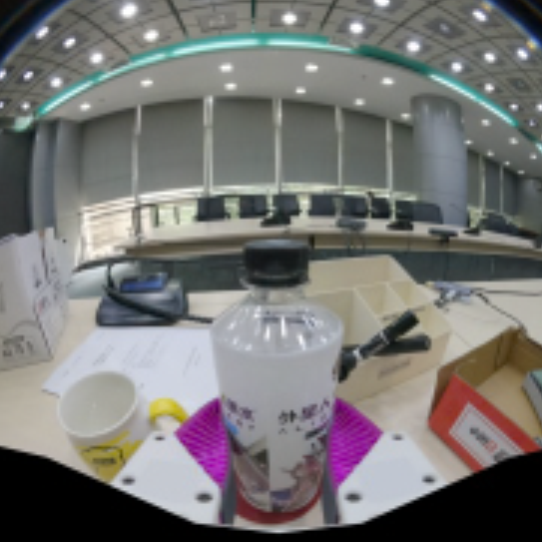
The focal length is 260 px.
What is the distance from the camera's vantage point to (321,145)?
4.939 m

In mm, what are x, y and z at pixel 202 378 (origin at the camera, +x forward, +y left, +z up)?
(304, 89, -135)

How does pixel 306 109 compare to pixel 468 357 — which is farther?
pixel 306 109

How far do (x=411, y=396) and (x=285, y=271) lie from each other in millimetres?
265

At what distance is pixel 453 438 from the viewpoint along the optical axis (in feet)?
0.537

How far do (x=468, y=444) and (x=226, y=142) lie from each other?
17.163 ft

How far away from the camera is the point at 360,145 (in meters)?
5.086

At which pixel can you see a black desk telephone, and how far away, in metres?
[142,291], 0.495 metres

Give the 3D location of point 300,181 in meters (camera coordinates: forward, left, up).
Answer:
(5.063, -0.588, 1.829)

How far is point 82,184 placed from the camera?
12.964 ft

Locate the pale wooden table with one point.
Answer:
(34, 405)

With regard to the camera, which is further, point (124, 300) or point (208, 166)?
point (208, 166)

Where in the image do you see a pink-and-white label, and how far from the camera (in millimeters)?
[276, 381], 93 millimeters

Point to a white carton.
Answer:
[10,297]

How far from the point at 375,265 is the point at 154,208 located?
4.482m

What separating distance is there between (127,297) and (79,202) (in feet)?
16.785

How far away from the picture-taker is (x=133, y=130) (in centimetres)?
397.1

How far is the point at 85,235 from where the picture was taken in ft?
13.948

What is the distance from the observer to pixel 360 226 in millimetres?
1619

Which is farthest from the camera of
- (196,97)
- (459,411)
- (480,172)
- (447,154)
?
(480,172)

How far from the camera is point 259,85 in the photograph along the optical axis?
3.812 meters
